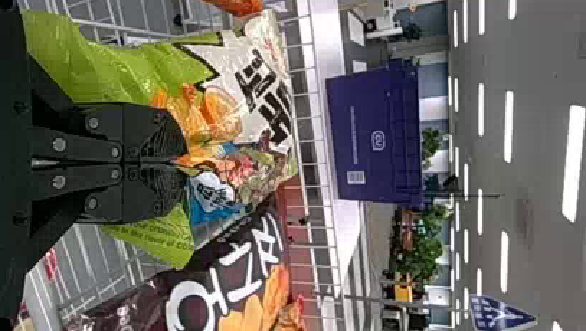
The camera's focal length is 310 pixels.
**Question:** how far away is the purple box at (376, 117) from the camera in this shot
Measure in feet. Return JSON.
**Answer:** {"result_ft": 3.7}

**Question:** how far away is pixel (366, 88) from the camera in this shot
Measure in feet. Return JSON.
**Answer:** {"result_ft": 3.6}

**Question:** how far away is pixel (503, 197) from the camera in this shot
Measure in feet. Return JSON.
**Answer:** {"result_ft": 19.1}

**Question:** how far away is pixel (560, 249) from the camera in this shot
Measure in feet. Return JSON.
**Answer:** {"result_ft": 12.0}

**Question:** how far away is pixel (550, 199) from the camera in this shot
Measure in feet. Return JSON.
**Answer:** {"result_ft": 12.6}

